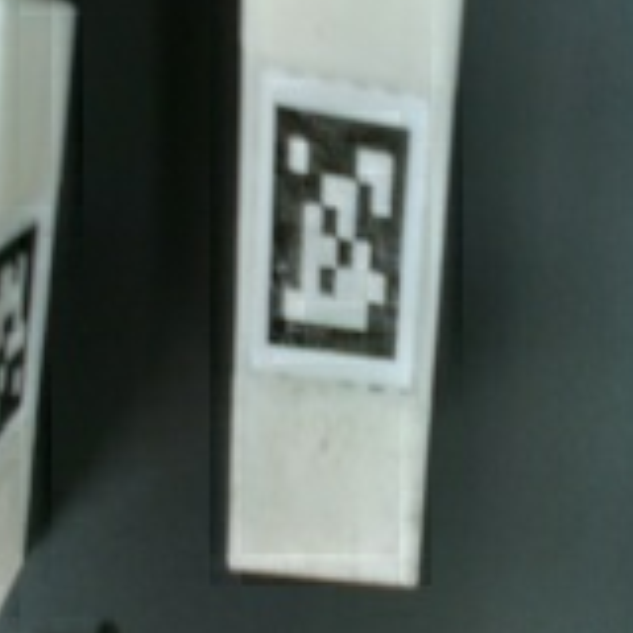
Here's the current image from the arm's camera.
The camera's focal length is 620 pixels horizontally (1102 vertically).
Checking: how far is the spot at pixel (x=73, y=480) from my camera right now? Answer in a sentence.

The range from the camera to the spot at pixel (x=73, y=480) is 5.0 inches.

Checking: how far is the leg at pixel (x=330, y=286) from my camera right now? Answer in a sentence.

The range from the camera to the leg at pixel (x=330, y=286) is 3.7 inches.

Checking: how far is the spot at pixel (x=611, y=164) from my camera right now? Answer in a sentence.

The range from the camera to the spot at pixel (x=611, y=164) is 4.9 inches.

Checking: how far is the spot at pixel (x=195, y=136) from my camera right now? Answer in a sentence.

The range from the camera to the spot at pixel (x=195, y=136) is 4.7 inches.

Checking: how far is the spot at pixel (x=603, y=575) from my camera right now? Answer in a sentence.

The range from the camera to the spot at pixel (x=603, y=575) is 5.3 inches.

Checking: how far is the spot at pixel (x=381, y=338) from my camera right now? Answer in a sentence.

The range from the camera to the spot at pixel (x=381, y=338) is 3.7 inches.

